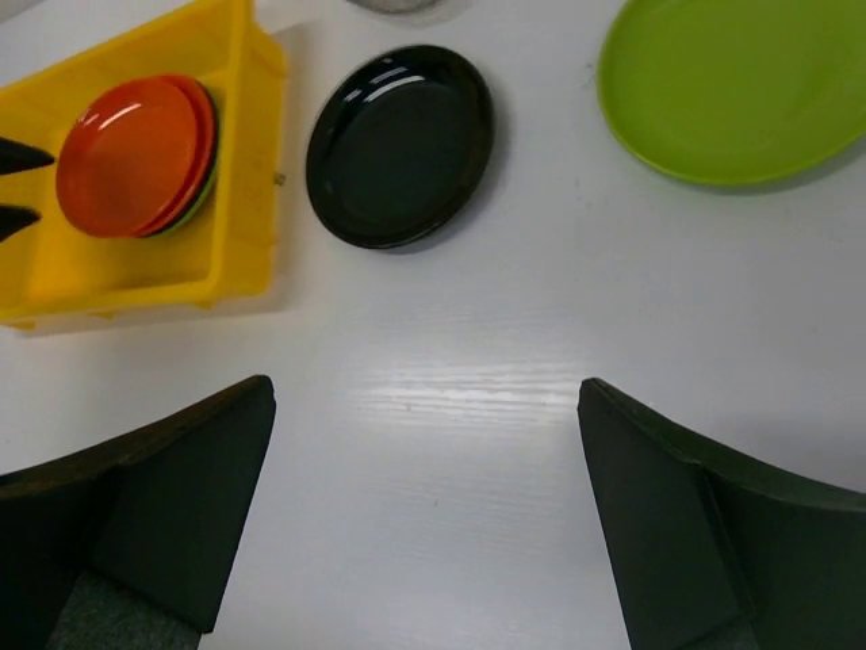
If an object at the centre and the yellow bin at <58, 270> were listed from right to left, would the yellow bin at <58, 270> be listed after or before the centre object?
after
In which direction, left or right, would the lime-green plate at <723, 91> travel across the frame if it were taken away from the middle?
right
Suppose a toy car drives from the lime-green plate at <723, 91> straight to the photo's left side. Does it have to cross the middle of the photo?
yes
